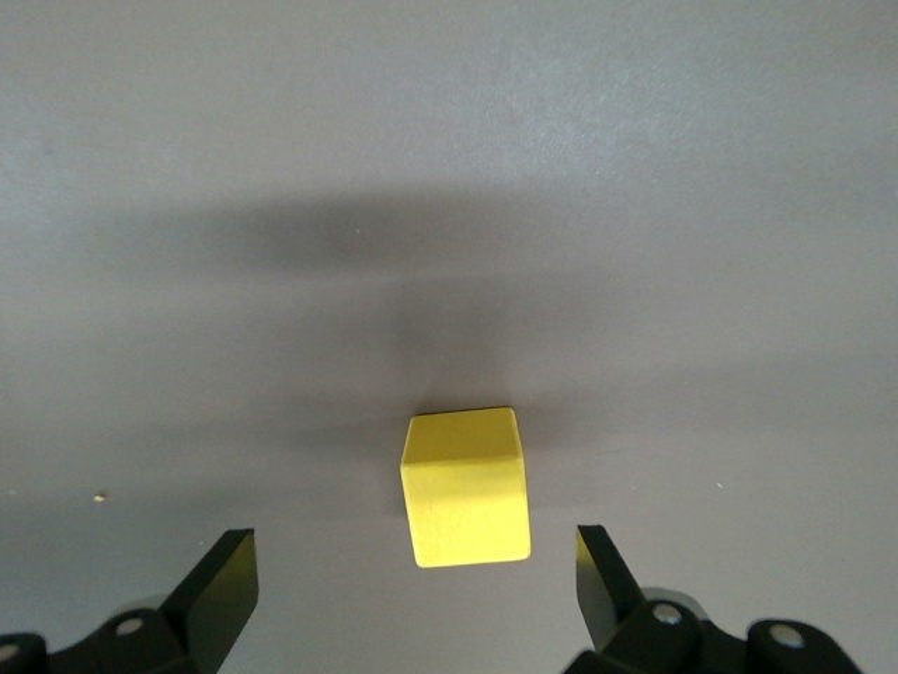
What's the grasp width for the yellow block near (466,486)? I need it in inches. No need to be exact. 2 inches
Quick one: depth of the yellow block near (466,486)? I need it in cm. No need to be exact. 22 centimetres
